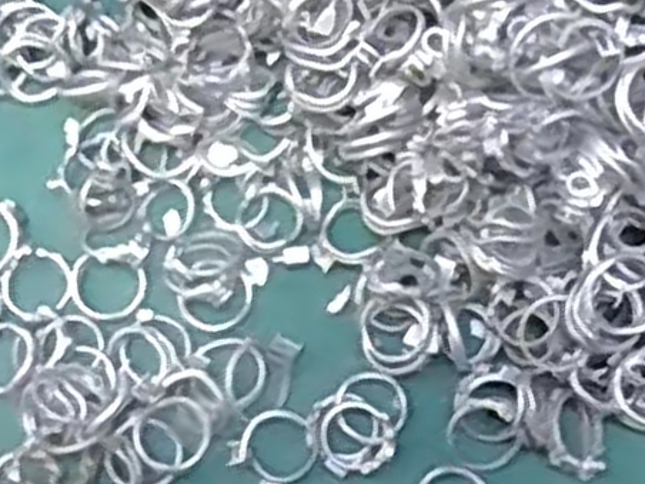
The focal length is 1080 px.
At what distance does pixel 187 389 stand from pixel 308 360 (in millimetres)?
36

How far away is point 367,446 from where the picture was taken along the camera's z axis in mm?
298

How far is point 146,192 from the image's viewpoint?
32.5 cm

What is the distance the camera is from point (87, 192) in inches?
12.26

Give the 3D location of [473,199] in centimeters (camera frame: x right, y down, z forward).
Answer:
(4.2, -1.2, 29.9)

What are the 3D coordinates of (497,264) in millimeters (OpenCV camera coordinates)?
(46, 6, 283)

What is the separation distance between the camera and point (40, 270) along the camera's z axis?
12.62 inches

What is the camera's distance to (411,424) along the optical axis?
30.3cm

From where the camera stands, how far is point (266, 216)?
0.323 m

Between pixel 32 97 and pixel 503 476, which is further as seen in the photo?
pixel 32 97

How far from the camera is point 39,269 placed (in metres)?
0.320

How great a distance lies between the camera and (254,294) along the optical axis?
1.036 ft

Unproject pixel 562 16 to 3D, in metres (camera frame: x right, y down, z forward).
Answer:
(0.058, -0.055, 0.263)

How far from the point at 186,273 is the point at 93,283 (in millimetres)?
31

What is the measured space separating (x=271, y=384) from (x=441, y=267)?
59mm

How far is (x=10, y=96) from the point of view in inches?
13.23

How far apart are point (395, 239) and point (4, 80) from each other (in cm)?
13.2

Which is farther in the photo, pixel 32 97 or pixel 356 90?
pixel 32 97

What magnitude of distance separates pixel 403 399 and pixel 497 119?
83 millimetres
